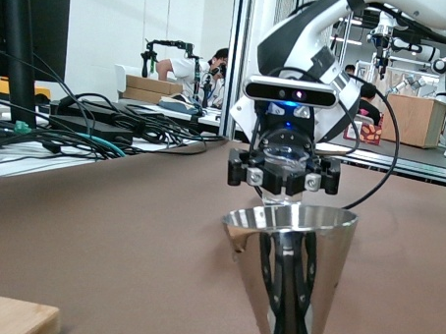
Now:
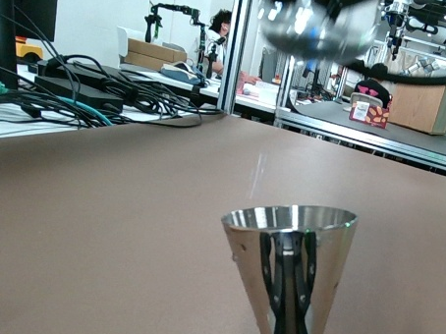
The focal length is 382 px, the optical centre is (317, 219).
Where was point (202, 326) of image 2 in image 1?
[243, 322]
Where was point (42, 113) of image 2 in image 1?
[62, 149]
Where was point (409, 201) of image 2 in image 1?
[410, 210]
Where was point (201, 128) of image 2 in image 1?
[207, 154]
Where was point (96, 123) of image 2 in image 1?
[111, 155]
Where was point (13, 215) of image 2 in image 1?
[60, 238]
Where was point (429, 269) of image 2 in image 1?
[436, 268]
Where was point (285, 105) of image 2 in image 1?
hidden
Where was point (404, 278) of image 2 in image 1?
[414, 276]
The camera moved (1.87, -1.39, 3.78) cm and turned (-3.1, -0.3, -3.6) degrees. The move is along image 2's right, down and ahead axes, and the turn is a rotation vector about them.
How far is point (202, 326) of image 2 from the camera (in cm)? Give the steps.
Match in image 1: (243, 322)
Lens distortion: small
Corrected for the turn = (243, 322) rotated by (3.1, 0.3, 3.6) degrees = (240, 295)
Parallax in x = 240 - 202 = 38 px
Pixels from centre = 240 - 317 = -77 px
Depth = (focal length * move right - pixels from centre * move ahead) / parallax = (382 * 1.87 - (-77) * 3.78) / 38 = (714.34 - (-291.06)) / 38 = 1005.4 / 38 = 26.5 cm
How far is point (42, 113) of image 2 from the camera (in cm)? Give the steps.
Match in image 1: (62, 149)
Lens distortion: small
Corrected for the turn = (62, 149) rotated by (3.1, 0.3, 3.6) degrees = (67, 112)
Parallax in x = 67 - 42 = 25 px
Pixels from centre = 67 - 317 = -250 px
Depth = (focal length * move right - pixels from centre * move ahead) / parallax = (382 * 1.87 - (-250) * 3.78) / 25 = (714.34 - (-945)) / 25 = 1659.34 / 25 = 66.4 cm
